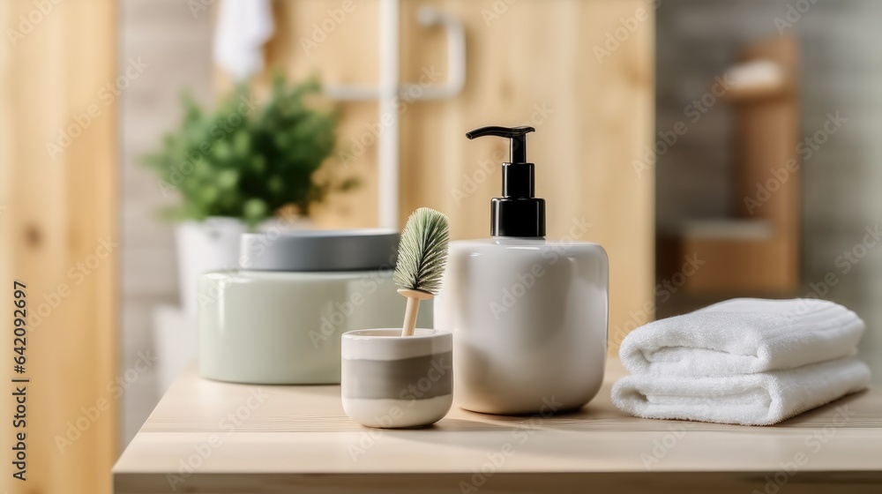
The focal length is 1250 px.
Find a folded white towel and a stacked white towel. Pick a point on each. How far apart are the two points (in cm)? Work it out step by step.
Folded white towel: pixel (741, 392), depth ≈ 74.1 cm
Stacked white towel: pixel (743, 362), depth ≈ 73.7 cm
Gap across the image ≈ 1.9 cm
Depth gap = 74.1 - 73.7 = 0.4 cm
Distance = √(gap across the image² + depth gap²) = √(1.9² + 0.4²) = 1.9 cm
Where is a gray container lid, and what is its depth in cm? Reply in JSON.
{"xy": [320, 250], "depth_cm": 89.0}
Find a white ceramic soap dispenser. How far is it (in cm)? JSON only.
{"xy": [525, 304], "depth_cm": 74.5}
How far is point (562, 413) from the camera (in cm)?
77.5
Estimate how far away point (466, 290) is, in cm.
75.9
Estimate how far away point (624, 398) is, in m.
0.77
